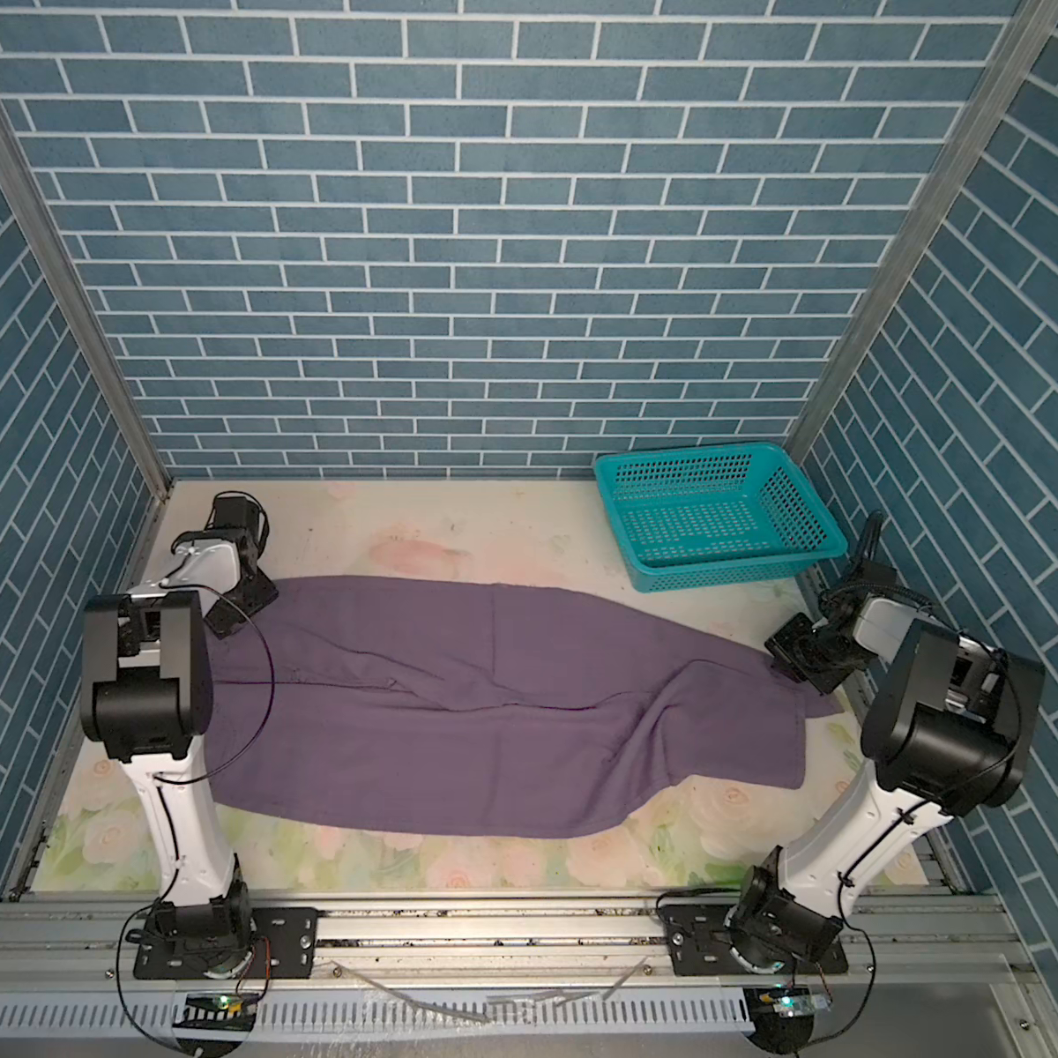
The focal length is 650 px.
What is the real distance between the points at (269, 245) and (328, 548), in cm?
48.2
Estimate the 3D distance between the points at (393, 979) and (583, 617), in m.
0.560
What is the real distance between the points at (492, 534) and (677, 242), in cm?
53.5
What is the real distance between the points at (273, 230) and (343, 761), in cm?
74.2
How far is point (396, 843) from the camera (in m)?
0.825
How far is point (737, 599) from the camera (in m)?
1.078
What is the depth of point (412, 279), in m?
0.954
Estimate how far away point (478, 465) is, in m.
1.253
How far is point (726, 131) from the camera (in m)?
0.810
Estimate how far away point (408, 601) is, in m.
1.062
